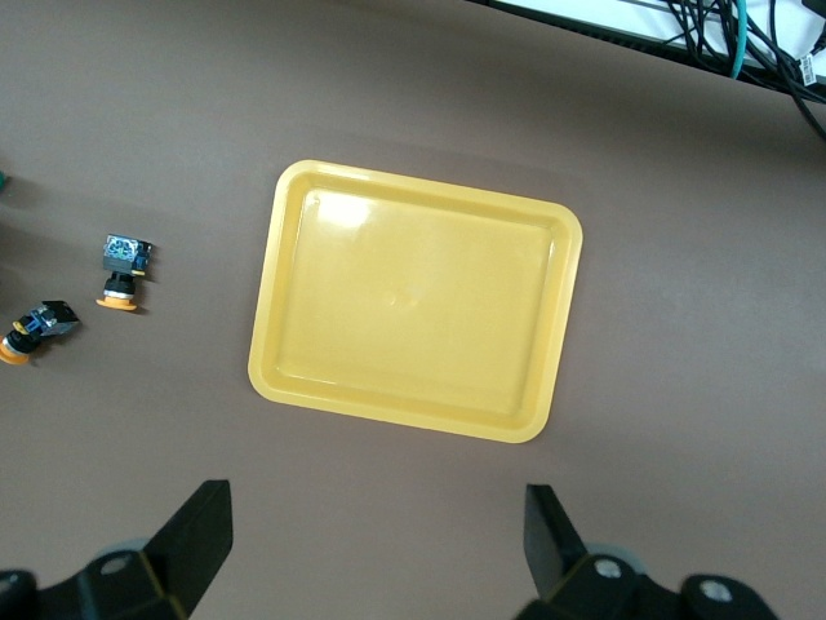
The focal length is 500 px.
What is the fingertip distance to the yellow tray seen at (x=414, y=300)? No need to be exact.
0.41 meters

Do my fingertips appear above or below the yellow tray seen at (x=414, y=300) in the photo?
below

